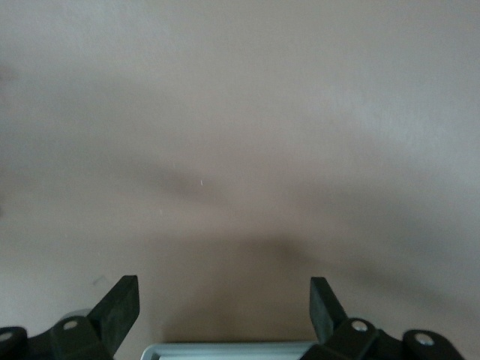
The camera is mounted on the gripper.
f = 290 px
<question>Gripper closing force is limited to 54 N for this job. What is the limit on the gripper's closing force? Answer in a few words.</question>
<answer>54 N</answer>
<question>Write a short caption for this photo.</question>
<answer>Gripper fingers over a plain surface</answer>
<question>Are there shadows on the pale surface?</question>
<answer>Yes, soft shadows</answer>
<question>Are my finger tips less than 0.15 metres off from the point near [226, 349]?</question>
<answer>No</answer>
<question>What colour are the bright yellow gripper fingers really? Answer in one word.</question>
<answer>Black</answer>
